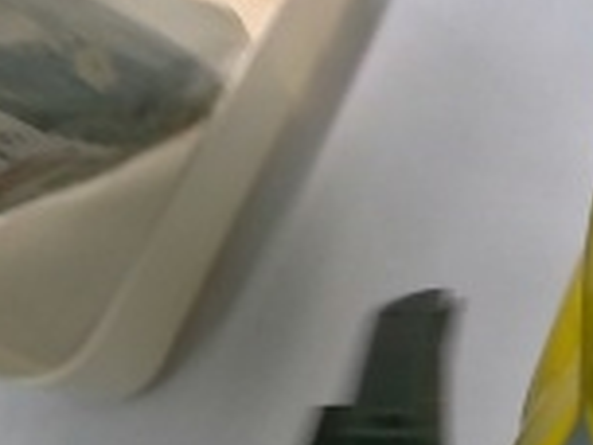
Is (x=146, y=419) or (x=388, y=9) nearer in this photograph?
(x=146, y=419)

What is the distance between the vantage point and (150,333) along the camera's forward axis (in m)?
0.305

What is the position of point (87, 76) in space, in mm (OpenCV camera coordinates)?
(-50, -35, 228)

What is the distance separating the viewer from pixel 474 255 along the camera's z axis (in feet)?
0.974

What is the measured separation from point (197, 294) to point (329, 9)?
0.124m

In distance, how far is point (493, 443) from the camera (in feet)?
0.870

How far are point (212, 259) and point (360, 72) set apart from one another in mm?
96

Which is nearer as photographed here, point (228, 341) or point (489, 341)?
point (489, 341)

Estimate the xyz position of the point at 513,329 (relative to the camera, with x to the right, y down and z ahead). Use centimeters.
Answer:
(7.4, 3.6, 28.0)

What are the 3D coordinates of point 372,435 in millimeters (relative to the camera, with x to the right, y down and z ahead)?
(7, 20, 79)

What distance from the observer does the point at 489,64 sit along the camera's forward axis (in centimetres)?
32.9

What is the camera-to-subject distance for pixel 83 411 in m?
0.328

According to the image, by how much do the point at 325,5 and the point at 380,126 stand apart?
2.04 inches

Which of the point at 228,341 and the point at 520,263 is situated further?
the point at 228,341

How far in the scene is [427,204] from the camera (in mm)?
313

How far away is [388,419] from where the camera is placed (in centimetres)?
8.2

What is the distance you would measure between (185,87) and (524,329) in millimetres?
132

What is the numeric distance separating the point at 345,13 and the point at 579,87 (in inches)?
4.21

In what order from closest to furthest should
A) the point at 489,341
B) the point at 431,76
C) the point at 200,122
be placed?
the point at 489,341, the point at 200,122, the point at 431,76

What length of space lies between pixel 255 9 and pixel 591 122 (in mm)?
154

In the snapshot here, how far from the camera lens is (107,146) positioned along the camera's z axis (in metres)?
0.269

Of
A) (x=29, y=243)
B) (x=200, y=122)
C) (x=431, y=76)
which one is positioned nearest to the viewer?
(x=200, y=122)

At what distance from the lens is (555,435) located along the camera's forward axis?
0.086m
